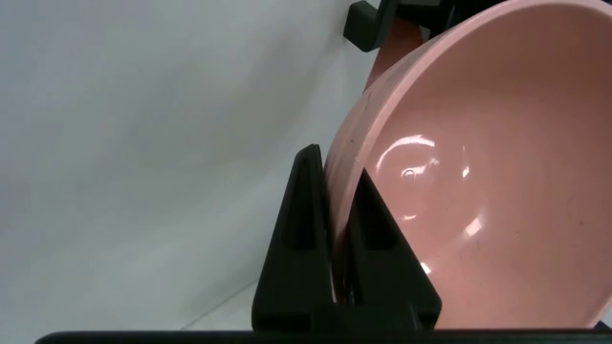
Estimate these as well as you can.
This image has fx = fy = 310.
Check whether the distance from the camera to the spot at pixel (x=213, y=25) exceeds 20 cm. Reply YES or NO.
NO

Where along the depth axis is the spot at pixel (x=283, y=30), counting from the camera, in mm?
Roughly 130 mm.

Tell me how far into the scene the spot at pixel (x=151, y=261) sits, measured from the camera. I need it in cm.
Somewhere near 20.5 cm.

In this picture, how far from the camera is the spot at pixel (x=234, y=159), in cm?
About 17.8 cm.

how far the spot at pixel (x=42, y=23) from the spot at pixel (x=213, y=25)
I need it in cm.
About 4.8 cm apart.

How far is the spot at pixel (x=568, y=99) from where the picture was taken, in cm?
About 13.1 cm from the camera.

